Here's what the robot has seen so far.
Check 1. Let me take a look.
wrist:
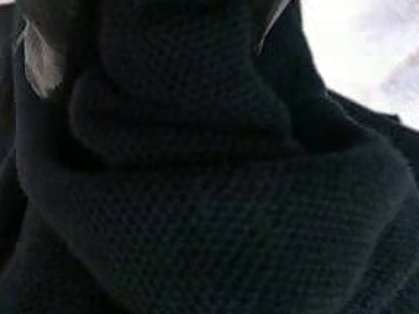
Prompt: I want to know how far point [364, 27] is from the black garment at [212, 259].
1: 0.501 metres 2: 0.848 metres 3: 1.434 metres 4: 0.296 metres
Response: 2

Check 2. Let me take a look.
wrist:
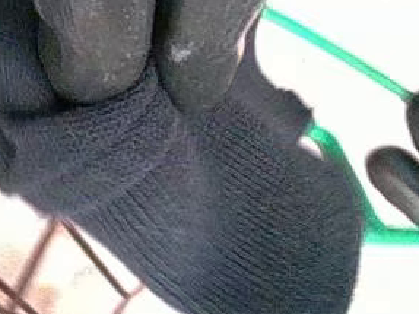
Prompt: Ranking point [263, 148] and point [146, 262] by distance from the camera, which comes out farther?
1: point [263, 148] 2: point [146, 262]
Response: 1

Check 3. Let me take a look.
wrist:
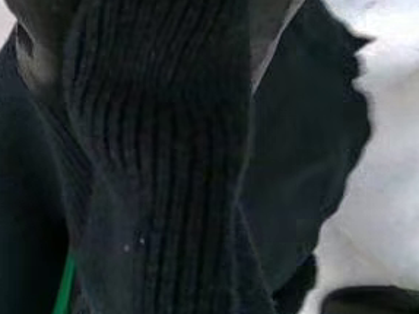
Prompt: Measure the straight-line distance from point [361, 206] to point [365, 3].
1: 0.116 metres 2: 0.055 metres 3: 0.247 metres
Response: 3

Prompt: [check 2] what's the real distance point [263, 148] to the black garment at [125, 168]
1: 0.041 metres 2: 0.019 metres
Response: 1

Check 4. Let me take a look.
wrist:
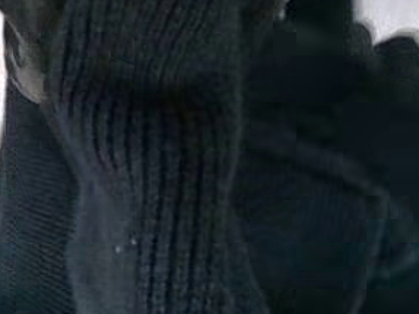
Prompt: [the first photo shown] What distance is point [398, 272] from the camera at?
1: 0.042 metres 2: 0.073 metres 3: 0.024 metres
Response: 2

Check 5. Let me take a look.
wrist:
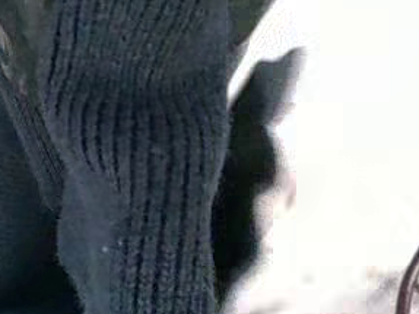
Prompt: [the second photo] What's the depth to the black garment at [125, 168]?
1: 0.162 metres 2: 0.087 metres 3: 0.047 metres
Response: 2

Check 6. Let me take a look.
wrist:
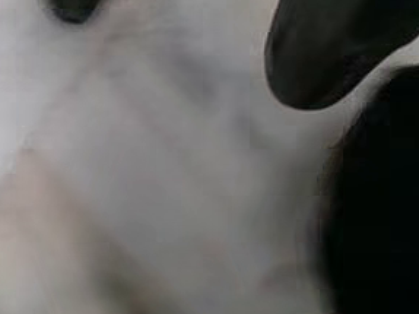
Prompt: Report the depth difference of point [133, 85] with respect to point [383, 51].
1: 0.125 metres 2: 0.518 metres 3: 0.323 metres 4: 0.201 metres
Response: 2

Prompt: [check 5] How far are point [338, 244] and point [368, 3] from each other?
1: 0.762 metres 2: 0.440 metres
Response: 2

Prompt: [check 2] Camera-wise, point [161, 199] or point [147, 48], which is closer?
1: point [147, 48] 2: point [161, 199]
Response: 1

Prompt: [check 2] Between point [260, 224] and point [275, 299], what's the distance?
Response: 0.014 metres

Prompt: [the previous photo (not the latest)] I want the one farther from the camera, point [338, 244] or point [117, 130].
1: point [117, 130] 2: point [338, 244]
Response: 2

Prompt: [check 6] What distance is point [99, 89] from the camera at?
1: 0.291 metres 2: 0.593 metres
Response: 2

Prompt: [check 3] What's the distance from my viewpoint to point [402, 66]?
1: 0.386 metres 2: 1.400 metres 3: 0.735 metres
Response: 3

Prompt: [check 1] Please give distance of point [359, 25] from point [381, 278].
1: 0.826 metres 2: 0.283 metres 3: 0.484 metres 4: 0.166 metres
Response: 1

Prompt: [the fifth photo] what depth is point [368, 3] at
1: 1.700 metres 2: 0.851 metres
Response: 2

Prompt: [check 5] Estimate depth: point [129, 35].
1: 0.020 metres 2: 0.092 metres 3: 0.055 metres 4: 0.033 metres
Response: 3

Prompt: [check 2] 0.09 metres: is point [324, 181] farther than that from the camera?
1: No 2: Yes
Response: 2

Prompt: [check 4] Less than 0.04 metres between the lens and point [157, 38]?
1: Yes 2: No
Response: 2

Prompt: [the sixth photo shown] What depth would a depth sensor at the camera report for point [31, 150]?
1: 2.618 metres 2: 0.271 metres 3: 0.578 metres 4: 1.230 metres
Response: 3

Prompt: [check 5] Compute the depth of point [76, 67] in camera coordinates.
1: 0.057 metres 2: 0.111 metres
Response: 1

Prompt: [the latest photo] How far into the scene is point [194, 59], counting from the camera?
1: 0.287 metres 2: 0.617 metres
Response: 2

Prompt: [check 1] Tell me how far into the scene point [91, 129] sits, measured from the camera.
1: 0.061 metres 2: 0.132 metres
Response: 1

